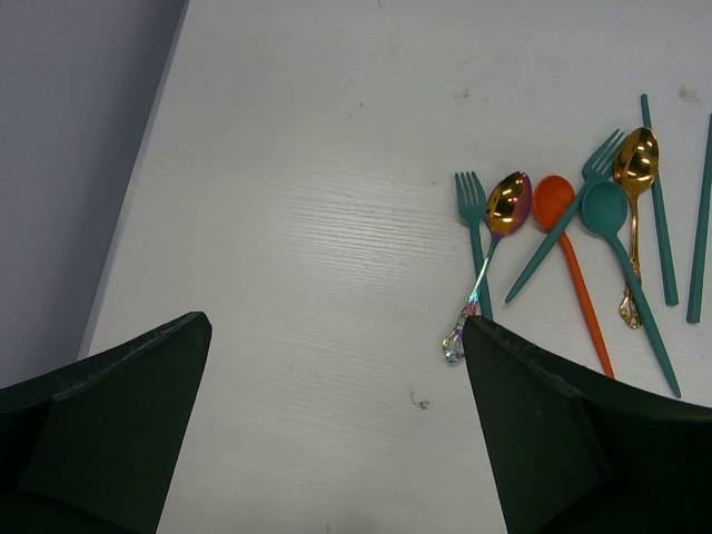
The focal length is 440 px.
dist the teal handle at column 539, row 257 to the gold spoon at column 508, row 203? approximately 0.051 meters
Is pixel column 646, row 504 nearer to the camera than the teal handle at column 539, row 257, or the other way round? pixel column 646, row 504
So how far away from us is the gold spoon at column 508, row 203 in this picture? approximately 0.343 meters
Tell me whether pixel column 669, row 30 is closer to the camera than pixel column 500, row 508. no
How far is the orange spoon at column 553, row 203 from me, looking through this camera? approximately 0.349 meters
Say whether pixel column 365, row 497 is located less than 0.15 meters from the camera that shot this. no
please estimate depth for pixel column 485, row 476 approximately 0.324 meters
